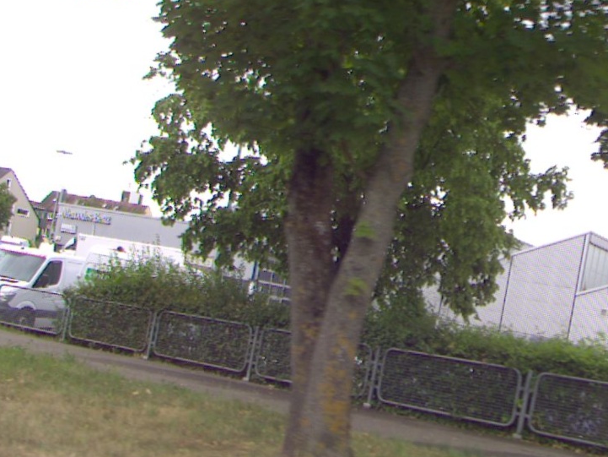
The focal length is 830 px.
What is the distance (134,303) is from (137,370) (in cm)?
292

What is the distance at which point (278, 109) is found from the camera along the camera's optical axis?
6704 millimetres

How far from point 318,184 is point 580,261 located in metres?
42.2

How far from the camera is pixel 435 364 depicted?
38.8 ft

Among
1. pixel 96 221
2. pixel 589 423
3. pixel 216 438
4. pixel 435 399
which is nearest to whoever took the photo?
pixel 216 438

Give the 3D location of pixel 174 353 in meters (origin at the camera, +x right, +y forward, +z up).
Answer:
(-2.29, 15.46, -2.18)

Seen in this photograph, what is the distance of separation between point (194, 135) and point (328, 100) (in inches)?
344

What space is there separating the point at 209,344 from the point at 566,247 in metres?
36.1

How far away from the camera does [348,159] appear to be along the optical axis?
6290 millimetres

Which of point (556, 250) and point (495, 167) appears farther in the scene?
point (556, 250)

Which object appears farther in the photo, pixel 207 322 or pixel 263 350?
pixel 207 322

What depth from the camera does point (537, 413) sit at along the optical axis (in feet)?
36.4

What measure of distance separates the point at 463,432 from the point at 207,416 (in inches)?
154

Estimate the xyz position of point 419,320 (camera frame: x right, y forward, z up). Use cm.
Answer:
(186, 1318, -140)

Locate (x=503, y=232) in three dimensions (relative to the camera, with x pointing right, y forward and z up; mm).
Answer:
(3383, 13916, -46)

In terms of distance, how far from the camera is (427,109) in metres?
6.20

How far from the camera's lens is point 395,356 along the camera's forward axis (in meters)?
12.3

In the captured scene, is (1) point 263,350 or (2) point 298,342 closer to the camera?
(2) point 298,342

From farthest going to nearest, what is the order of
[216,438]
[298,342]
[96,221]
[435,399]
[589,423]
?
[96,221], [435,399], [589,423], [216,438], [298,342]

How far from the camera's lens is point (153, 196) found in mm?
15789

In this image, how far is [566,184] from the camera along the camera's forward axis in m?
12.9

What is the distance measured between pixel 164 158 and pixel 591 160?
778 cm

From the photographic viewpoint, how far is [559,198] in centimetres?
1296
